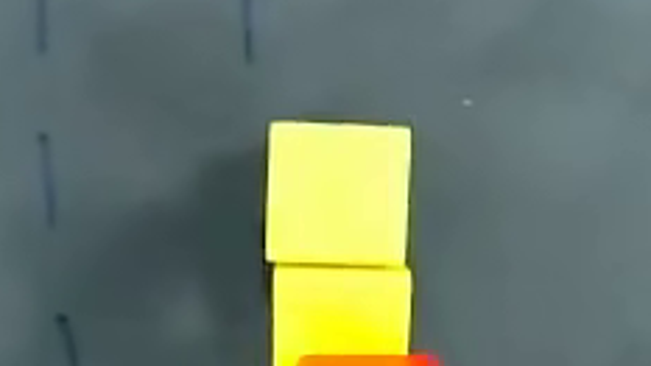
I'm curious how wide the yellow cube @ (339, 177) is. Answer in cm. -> Looks like 3 centimeters.
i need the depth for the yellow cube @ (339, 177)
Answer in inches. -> It's roughly 5 inches from the lens.
